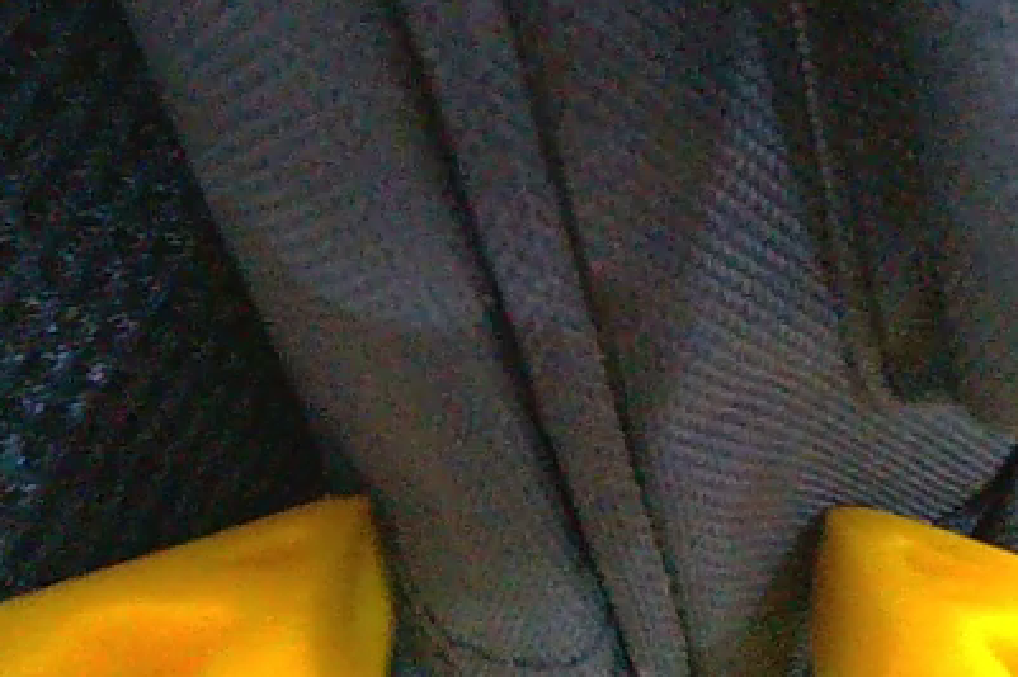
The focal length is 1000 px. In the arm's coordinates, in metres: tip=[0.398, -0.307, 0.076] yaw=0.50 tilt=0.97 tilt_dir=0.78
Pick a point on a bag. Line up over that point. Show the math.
Bag: at (755, 87)
Going straight down, the gripper lands at: (600, 555)
Offset right in the picture ≈ -0.002 m
Offset up in the picture ≈ 0.046 m
Picture right, in the arm's axes = (cos(yaw), sin(yaw)) = (cos(0.50), sin(0.50)) = (0.878, 0.479)
Picture up, in the arm's axes = (-sin(yaw), cos(yaw)) = (-0.479, 0.878)
Move = offset right · picture right + offset up · picture up = -0.002 · (0.878, 0.479) + 0.046 · (-0.479, 0.878) = (-0.024, 0.039) m
New position = tip + move = (0.398, -0.307) + (-0.024, 0.039) = (0.374, -0.268) m
Length of the move = √((-0.024)² + 0.039²) = 0.046 m
Lined up before the move (within 0.02 m)? 0.046 ≥ 0.02, so no
